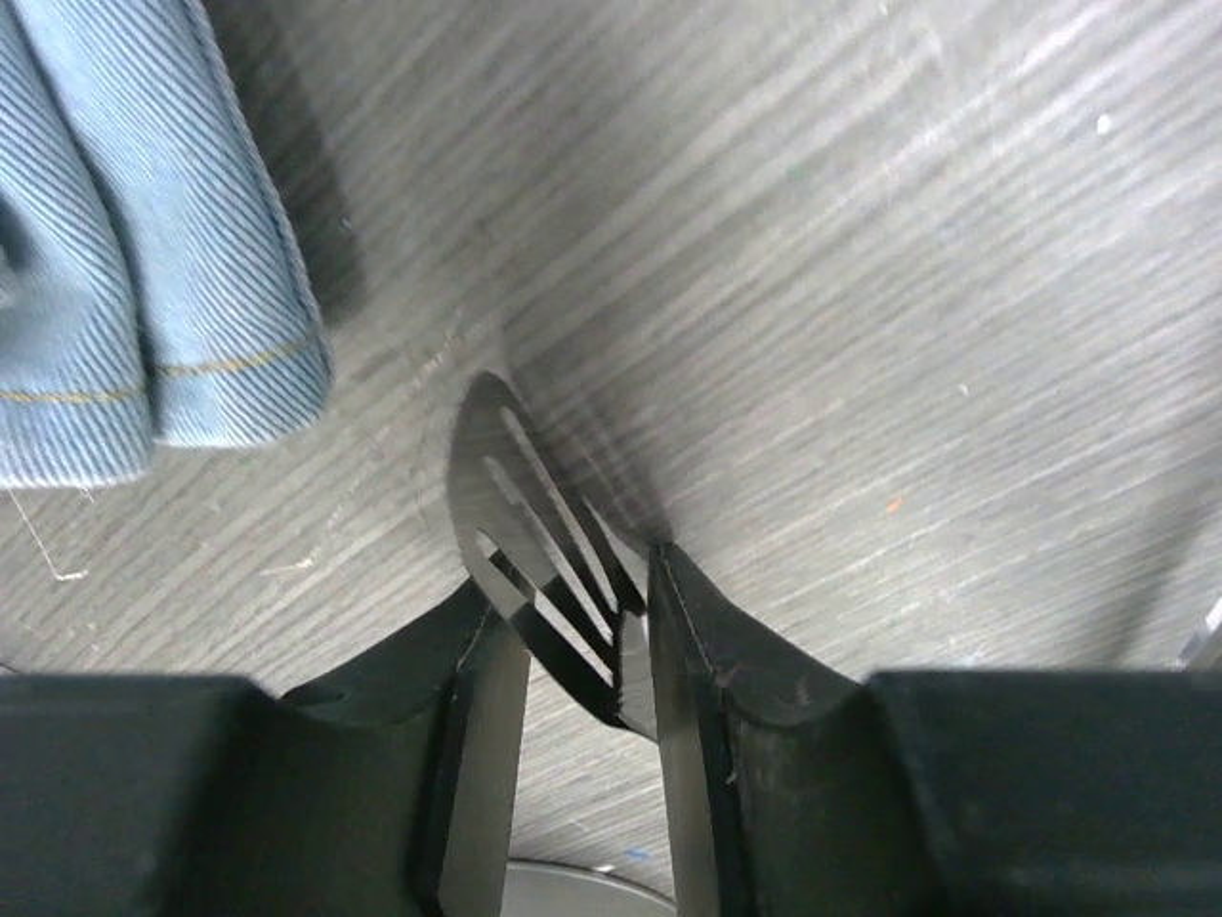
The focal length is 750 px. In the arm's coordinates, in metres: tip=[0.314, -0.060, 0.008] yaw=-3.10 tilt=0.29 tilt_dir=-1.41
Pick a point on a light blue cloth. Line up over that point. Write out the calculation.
Light blue cloth: at (159, 310)
Spot straight below the gripper: (589, 557)
Error right in the image: about -0.052 m
Error up in the image: about 0.062 m
Image right, in the arm's axes = (cos(yaw), sin(yaw)) = (cos(-3.10), sin(-3.10)) = (-0.999, -0.042)
Image up, in the arm's axes = (-sin(yaw), cos(yaw)) = (0.042, -0.999)
Move = error right * image right + error up * image up = -0.052 * (-0.999, -0.042) + 0.062 * (0.042, -0.999) = (0.055, -0.060) m
New position = tip + move = (0.314, -0.060) + (0.055, -0.060) = (0.369, -0.120) m
Length of the move = sqrt(0.055^2 + (-0.060)^2) = 0.081 m
Lined up already (within 0.02 m)? 0.081 >= 0.02, so no
